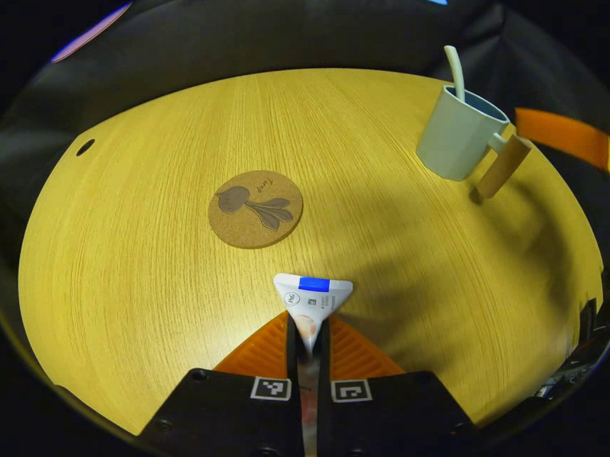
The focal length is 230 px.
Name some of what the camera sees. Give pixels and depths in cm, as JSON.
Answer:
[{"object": "coaster", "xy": [255, 209], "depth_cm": 18.8}, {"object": "toothpaste", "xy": [313, 301], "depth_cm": 12.7}]

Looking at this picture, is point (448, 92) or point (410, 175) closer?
point (448, 92)

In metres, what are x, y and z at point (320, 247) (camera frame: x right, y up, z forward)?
(0.012, -0.017, 0.174)

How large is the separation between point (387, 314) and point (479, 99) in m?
0.27

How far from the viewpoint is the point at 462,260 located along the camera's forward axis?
0.17 m

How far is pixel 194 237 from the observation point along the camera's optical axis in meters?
0.18

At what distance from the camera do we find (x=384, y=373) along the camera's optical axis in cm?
7.4

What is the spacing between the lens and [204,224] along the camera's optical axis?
0.19 meters

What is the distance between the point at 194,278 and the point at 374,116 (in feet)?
1.05

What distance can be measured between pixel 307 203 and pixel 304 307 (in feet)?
0.34

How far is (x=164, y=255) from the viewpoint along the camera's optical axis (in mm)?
172

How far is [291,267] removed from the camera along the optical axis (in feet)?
0.55

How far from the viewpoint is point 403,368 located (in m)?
0.12

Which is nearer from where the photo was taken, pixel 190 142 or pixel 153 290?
pixel 153 290

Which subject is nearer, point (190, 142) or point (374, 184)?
point (374, 184)

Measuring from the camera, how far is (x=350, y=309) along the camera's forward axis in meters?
0.15

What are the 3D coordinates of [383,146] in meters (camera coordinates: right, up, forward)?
(0.091, 0.110, 0.240)

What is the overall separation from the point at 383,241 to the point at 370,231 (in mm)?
14
